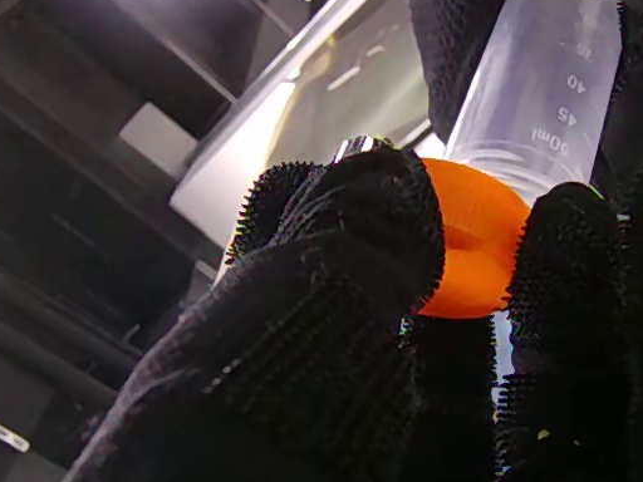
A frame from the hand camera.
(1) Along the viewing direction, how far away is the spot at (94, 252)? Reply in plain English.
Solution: The spot at (94, 252) sits about 3.866 metres away.
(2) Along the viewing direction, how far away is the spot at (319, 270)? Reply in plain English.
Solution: The spot at (319, 270) sits about 0.080 metres away.
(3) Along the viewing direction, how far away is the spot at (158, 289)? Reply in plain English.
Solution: The spot at (158, 289) sits about 3.885 metres away.
